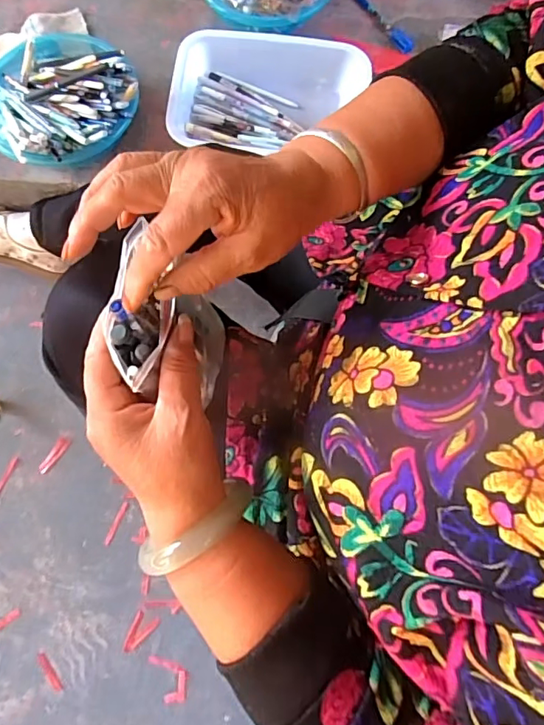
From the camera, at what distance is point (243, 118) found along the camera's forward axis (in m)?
0.70

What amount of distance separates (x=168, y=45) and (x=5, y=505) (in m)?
0.78

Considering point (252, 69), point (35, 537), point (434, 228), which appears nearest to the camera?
point (434, 228)

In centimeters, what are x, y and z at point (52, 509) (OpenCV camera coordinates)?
(-33.6, 20.3, 80.5)

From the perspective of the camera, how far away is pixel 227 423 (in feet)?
1.36

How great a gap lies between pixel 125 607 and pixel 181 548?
56.4 cm

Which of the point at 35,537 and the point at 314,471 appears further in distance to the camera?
the point at 35,537

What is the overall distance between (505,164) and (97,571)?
76.3cm

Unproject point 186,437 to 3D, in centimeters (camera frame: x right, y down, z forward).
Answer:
(-4.8, 3.5, 28.6)

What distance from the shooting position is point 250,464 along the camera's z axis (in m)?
0.42

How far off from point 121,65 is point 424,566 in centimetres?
67.9

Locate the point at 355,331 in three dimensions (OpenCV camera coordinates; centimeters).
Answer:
(4.9, -2.4, 30.9)

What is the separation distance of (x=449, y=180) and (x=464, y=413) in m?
0.15

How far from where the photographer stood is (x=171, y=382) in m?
0.29

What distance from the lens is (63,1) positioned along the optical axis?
73.1cm

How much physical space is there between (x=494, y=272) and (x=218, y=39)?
650mm

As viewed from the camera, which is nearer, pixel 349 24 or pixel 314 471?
pixel 314 471

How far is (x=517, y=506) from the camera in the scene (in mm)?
202

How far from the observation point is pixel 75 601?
78.7 cm

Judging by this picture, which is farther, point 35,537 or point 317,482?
point 35,537

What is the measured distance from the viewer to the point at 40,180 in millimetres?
689

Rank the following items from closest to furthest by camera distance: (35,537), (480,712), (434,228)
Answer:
(480,712)
(434,228)
(35,537)

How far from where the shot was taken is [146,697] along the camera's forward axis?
0.78 m
